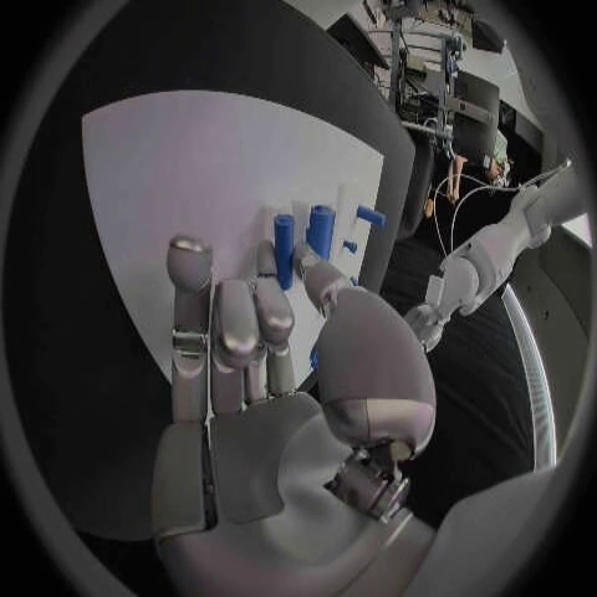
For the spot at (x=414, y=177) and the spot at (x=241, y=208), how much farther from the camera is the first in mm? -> 858 millimetres
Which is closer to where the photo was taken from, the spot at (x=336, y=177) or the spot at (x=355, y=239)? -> the spot at (x=336, y=177)
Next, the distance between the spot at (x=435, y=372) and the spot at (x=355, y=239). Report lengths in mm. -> 1124 millimetres
